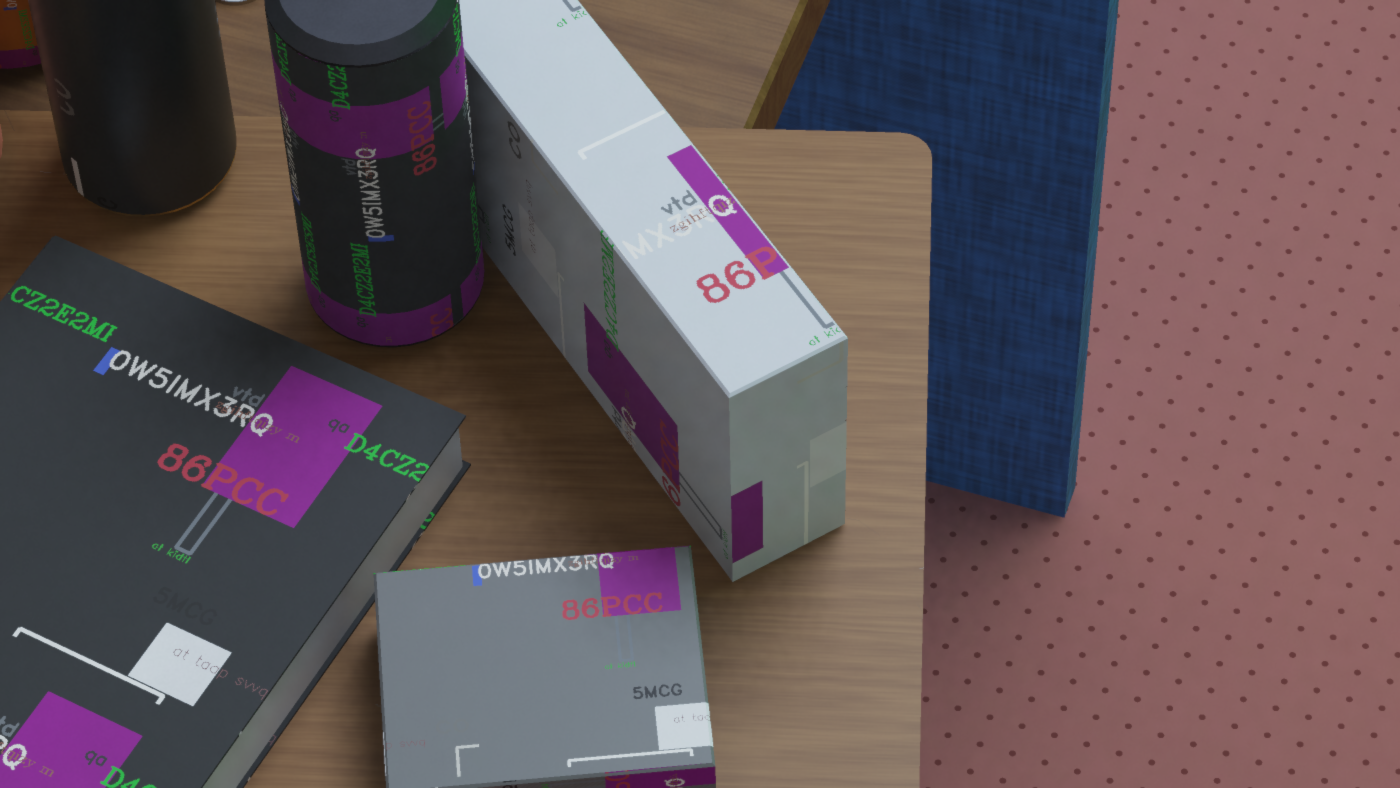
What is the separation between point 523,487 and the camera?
1.252m

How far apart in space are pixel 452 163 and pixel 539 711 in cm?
16.2

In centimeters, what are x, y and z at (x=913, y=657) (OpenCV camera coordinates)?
(5.9, 7.3, 121.5)

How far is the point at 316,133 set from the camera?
120.5cm

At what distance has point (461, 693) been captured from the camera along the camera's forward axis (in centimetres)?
117.8

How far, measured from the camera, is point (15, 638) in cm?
119.4

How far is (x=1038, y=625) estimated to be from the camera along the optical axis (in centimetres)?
220.5

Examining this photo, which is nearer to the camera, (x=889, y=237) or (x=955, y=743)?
(x=889, y=237)

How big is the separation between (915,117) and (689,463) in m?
0.835

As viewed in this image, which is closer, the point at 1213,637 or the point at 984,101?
the point at 984,101

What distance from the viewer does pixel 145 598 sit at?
1.202 m

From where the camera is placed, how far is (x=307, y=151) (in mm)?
1216

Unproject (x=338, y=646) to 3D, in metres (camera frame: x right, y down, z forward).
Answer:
(-0.101, 0.071, 1.219)

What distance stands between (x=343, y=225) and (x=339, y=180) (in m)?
0.020

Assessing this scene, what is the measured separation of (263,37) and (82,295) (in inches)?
5.18

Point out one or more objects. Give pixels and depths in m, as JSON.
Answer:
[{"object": "box", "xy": [655, 283], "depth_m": 1.182}]

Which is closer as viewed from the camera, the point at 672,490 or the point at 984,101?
the point at 672,490

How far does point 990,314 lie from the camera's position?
2131 millimetres
